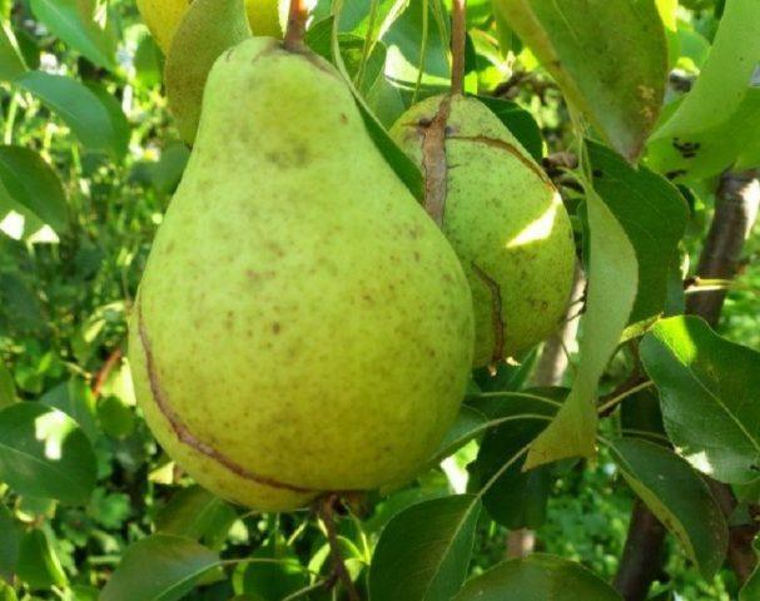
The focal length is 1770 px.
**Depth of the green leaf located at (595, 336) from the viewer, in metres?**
0.396 m

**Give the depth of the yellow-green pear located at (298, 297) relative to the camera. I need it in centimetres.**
38.4 cm

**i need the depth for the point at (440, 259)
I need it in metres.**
0.407 m

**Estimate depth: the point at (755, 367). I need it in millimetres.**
514 mm

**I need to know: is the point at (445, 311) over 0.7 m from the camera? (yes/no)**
no

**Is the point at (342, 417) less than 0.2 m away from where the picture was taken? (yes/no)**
no

